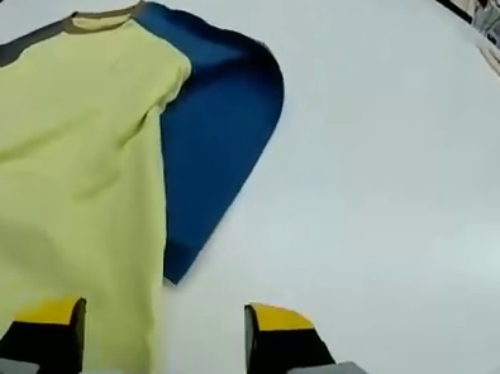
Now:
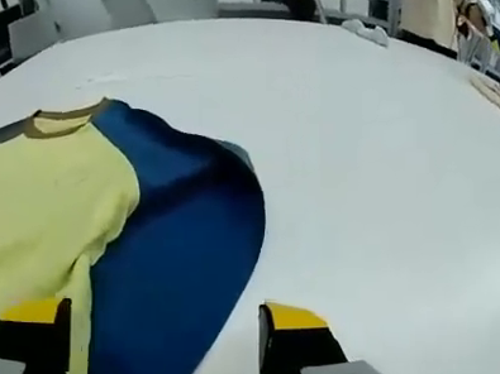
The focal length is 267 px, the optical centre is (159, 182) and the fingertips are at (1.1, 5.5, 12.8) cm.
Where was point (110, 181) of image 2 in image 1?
[163, 62]
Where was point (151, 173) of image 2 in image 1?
[197, 58]
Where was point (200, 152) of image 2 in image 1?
[236, 44]
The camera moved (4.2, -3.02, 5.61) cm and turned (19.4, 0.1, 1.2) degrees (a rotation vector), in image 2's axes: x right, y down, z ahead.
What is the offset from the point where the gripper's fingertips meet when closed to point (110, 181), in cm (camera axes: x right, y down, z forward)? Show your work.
In image 1: (163, 62)
Lens distortion: small
With the camera's turn undone = (163, 62) rotated by (-19.4, -0.1, -1.2) degrees = (161, 160)
Shift in x = 161 - 110 = 51 px
Pixels from centre = 161 - 159 = 2 px
Depth = (focal length * move right - pixels from centre * move ahead) / shift = (267 * 4.2 - 2 * 5.61) / 51 = (1121.4 - 11.22) / 51 = 1110.18 / 51 = 21.8 cm
Right of the camera = (x - centre x) * depth / focal length = (110 - 159) * 21.8 / 267 = -4.0 cm
Down from the camera = (y - centre y) * depth / focal length = (181 - 182) * 21.8 / 267 = -0.1 cm
From the fingertips = (right, down, depth) - fingertips = (-4.0, -0.1, 21.8) - (1.1, 5.5, 12.8) = (-5.1, -5.6, 9.0) cm
If I closed now, would that point be between the fingertips? no
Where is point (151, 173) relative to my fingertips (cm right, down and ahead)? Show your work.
In image 1: (197, 58)
Lens distortion: noticeable, but triangulation still works here
With the camera's turn undone = (197, 58) rotated by (-19.4, -0.1, -1.2) degrees = (192, 156)
Shift in x = 192 - 151 = 41 px
Pixels from centre = 192 - 159 = 33 px
Depth = (focal length * move right - pixels from centre * move ahead) / shift = (267 * 4.2 - 33 * 5.61) / 41 = (1121.4 - 185.13) / 41 = 936.27 / 41 = 22.8 cm
Right of the camera = (x - centre x) * depth / focal length = (151 - 159) * 22.8 / 267 = -0.7 cm
Down from the camera = (y - centre y) * depth / focal length = (173 - 182) * 22.8 / 267 = -0.8 cm
From the fingertips = (right, down, depth) - fingertips = (-0.7, -0.8, 22.8) - (1.1, 5.5, 12.8) = (-1.8, -6.3, 10.0) cm
If I closed now, would that point be between the fingertips? no
